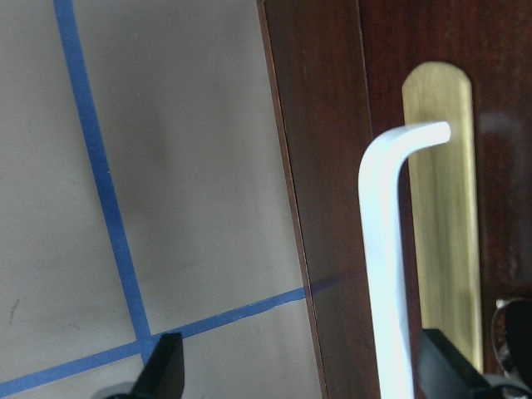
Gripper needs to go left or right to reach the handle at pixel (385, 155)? That's right.
